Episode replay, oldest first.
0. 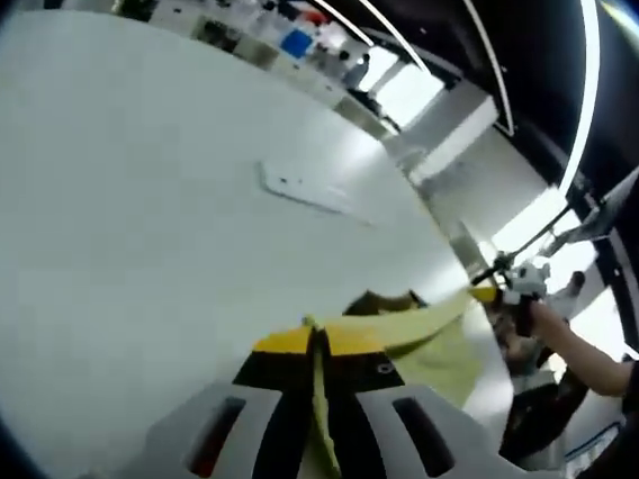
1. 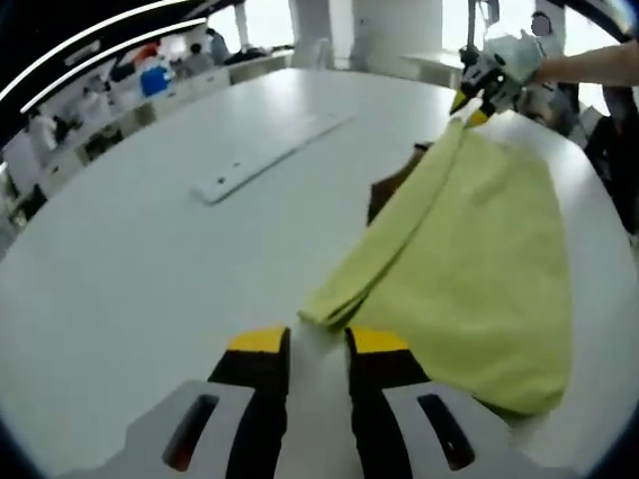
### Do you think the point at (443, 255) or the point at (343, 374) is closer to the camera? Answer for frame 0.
The point at (343, 374).

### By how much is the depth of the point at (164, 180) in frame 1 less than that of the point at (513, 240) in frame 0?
296.5 centimeters.

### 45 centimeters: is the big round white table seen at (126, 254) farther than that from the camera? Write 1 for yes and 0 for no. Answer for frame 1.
0

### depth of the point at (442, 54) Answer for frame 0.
~307.5 centimeters.

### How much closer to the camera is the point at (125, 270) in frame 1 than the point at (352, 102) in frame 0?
206.8 centimeters.

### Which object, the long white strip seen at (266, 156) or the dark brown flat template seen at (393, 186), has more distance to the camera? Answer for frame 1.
The long white strip.

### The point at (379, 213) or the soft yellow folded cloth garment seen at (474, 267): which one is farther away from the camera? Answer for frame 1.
The point at (379, 213).

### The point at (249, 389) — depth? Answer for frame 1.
~6.4 centimeters.

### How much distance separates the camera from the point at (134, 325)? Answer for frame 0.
~9.8 centimeters.

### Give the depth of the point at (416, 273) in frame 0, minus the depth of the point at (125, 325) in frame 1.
26.6 centimeters.

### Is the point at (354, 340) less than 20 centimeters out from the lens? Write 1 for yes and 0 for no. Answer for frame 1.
1

